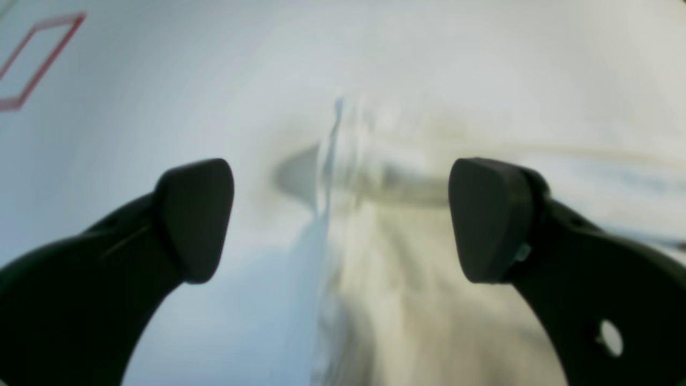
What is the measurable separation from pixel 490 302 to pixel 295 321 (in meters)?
0.110

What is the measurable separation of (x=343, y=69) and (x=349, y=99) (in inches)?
1.52

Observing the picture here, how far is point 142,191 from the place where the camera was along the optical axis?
20.3 cm

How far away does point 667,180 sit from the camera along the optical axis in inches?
7.64

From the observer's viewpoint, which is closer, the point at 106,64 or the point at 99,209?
the point at 99,209

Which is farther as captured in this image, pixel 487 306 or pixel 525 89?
pixel 525 89

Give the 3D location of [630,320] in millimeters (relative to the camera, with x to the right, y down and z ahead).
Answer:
(49, 22, 50)

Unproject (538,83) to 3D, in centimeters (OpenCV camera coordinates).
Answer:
(15.9, -9.4, 24.2)

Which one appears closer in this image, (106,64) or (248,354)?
(248,354)

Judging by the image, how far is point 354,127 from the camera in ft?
0.735

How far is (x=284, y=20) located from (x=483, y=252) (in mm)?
313

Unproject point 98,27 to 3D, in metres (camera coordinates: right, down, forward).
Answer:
(-0.268, -0.182, 0.307)

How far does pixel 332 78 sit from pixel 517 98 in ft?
0.505

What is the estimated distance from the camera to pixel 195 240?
7.9 centimetres

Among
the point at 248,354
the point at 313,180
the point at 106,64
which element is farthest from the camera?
the point at 106,64

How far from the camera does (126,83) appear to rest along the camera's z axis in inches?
10.24

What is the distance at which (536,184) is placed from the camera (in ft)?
0.234

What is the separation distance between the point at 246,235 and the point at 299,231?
34 millimetres

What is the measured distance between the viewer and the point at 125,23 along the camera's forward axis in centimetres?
30.8

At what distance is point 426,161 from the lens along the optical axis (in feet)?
0.679

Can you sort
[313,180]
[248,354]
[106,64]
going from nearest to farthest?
[248,354]
[313,180]
[106,64]

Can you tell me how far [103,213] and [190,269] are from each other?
172 mm

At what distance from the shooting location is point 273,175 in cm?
20.6
